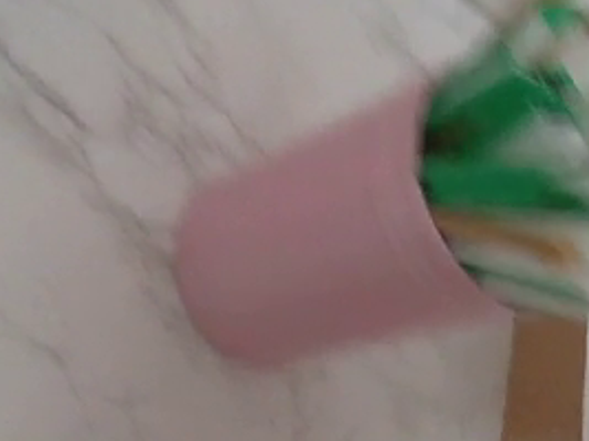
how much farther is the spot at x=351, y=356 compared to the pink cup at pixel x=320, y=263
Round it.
5 inches.
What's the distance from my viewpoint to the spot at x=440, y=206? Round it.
12 inches.
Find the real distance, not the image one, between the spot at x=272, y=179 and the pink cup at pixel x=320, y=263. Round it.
2 inches.
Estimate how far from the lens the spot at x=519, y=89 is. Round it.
11 inches.
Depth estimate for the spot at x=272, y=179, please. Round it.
15 inches.
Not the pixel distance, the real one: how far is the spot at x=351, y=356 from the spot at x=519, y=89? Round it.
10 inches.
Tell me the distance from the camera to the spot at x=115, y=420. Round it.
15 inches.
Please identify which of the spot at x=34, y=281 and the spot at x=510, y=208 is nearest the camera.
The spot at x=510, y=208.
